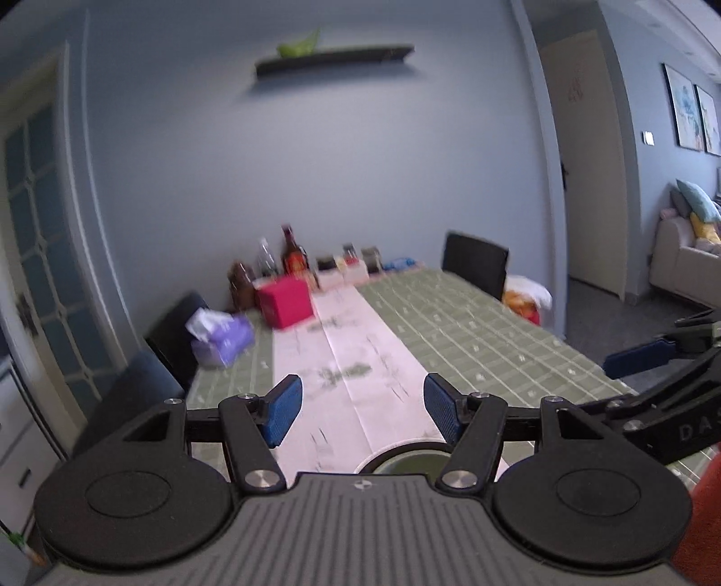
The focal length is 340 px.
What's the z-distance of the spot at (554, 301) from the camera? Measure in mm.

I'd estimate 1656 mm.

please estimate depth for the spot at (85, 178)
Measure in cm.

Roughly 96.2 cm.

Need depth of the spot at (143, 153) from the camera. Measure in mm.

It's about 1016 mm away.

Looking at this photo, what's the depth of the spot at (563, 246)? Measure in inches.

I'd estimate 60.9 in.

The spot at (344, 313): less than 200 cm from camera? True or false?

True

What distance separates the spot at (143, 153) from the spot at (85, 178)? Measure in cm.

Around 30.2 cm.

